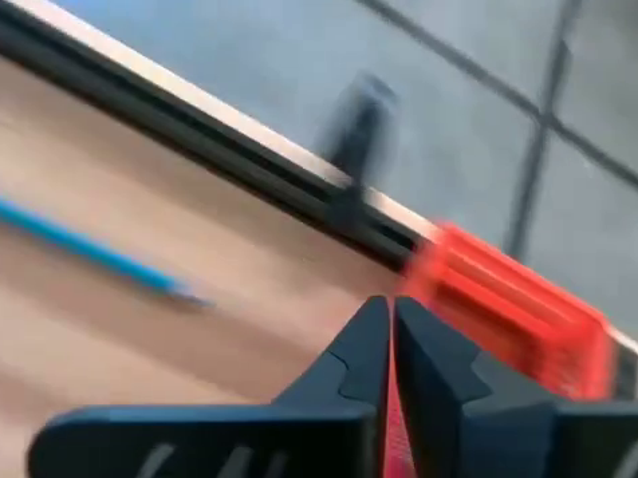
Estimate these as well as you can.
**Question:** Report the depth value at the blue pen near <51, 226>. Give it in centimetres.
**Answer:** 20.9 cm

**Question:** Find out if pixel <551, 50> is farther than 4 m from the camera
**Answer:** no

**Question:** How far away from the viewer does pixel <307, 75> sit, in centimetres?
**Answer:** 136.6 cm

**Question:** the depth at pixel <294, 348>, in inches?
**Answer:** 8.9 in

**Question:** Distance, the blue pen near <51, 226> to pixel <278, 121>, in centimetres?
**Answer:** 111.7 cm

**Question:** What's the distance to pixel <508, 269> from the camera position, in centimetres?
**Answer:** 22.1 cm

